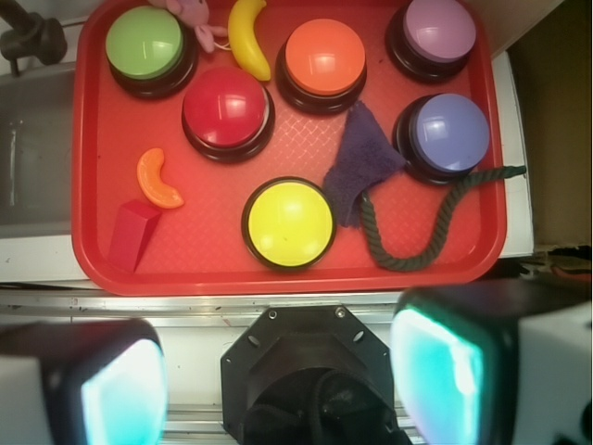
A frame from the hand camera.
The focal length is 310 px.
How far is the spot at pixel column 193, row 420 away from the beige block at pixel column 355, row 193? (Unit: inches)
no beige block in this image

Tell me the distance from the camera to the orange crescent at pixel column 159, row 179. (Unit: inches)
11.1 inches

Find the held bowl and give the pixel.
no held bowl in view

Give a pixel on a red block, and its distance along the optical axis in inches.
column 133, row 234, 10.7 inches

